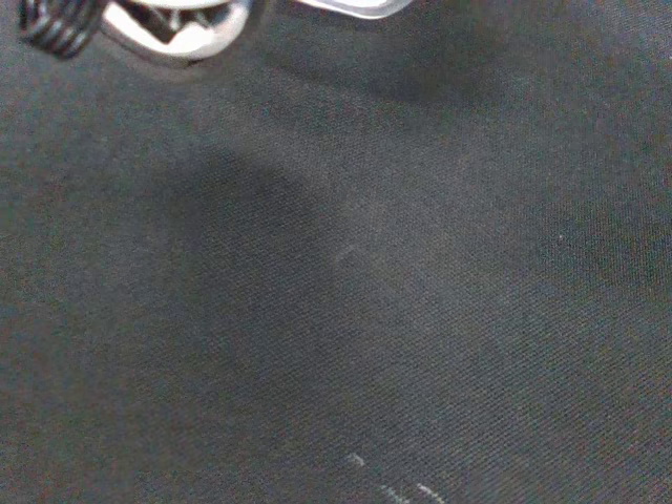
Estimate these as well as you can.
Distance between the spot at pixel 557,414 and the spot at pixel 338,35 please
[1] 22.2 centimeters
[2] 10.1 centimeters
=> [2]
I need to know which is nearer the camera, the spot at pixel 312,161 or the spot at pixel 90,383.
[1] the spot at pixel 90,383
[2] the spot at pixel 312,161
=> [1]
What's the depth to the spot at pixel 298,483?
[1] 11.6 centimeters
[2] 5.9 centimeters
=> [1]
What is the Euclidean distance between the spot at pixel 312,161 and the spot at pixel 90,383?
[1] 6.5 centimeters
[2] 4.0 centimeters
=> [1]
